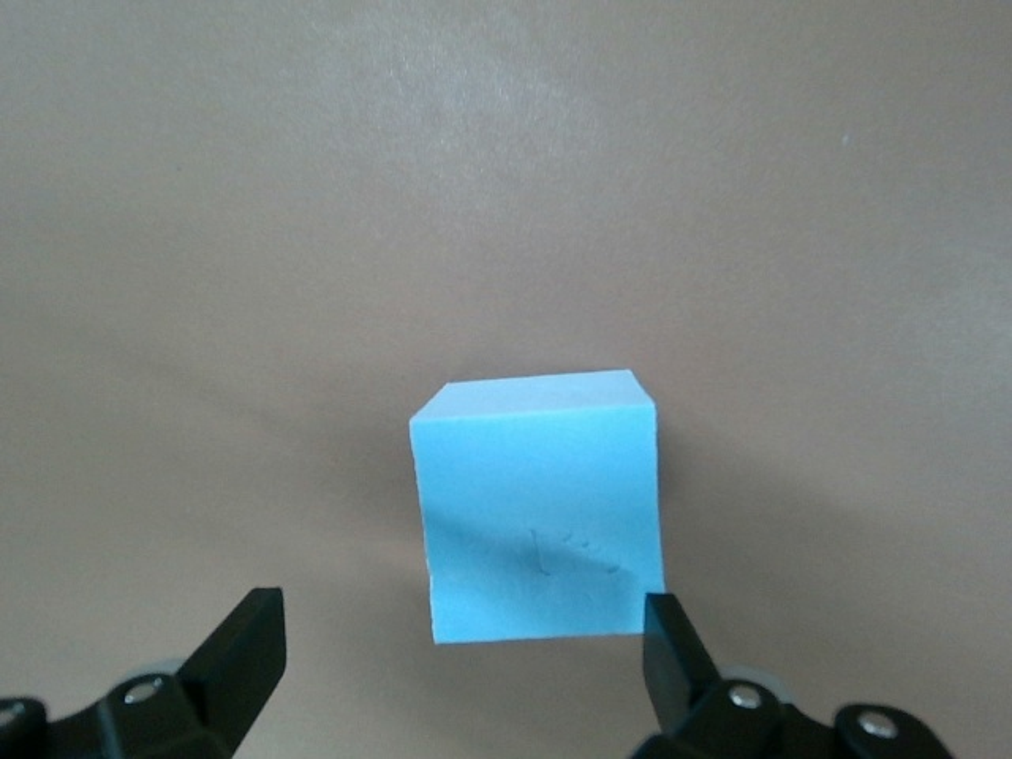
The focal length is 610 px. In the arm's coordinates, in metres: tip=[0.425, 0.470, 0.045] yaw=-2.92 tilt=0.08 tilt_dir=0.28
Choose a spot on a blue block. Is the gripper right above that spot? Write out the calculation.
Blue block: pixel (538, 505)
Going straight down, the gripper lands at: (469, 604)
Error right in the picture ≈ 0.018 m
Error up in the picture ≈ 0.032 m
Picture right, in the arm's axes = (cos(yaw), sin(yaw)) = (cos(-2.92), sin(-2.92)) = (-0.976, -0.220)
Picture up, in the arm's axes = (-sin(yaw), cos(yaw)) = (0.220, -0.976)
Move = error right * picture right + error up * picture up = 0.018 * (-0.976, -0.220) + 0.032 * (0.220, -0.976) = (-0.011, -0.035) m
New position = tip + move = (0.425, 0.470) + (-0.011, -0.035) = (0.414, 0.435) m
Distance to move = sqrt((-0.011)^2 + (-0.035)^2) = 0.037 m
Lined up (within 0.02 m)? 0.037 >= 0.02, so no
